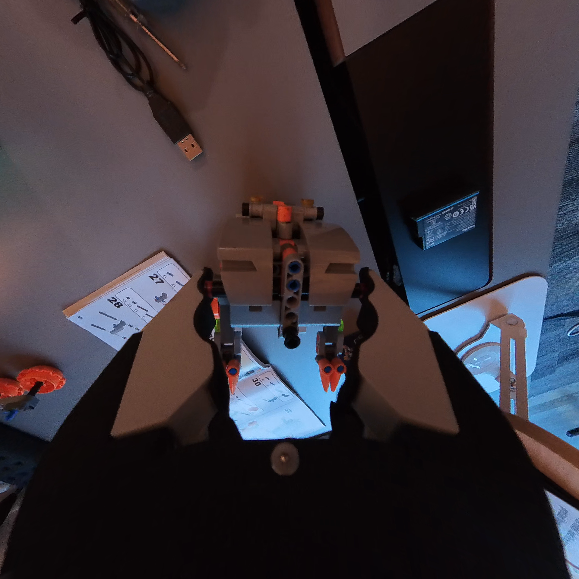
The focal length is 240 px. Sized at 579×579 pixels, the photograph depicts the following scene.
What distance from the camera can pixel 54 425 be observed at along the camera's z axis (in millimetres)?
324

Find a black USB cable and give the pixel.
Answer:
(179, 131)

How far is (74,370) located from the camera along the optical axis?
27.7cm

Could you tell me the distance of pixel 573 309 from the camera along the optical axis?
1410 millimetres

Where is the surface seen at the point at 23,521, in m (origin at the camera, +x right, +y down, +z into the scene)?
(-0.050, 0.043, 0.045)

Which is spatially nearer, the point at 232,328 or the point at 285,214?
the point at 285,214

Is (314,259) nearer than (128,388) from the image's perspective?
No

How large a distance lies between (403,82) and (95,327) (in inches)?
13.48

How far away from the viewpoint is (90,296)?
0.230 m

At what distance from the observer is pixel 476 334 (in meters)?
0.318

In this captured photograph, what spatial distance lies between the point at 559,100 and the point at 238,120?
9.70 inches

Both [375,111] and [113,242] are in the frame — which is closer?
[375,111]

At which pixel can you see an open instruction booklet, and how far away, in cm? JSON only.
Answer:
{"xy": [131, 304], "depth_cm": 23.8}

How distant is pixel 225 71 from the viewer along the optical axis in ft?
0.514

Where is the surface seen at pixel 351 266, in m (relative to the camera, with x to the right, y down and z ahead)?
(0.029, -0.011, 0.114)

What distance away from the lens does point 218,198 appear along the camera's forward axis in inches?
7.78

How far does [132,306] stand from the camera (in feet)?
0.786

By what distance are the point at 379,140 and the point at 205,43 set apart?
0.132m

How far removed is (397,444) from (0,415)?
471mm
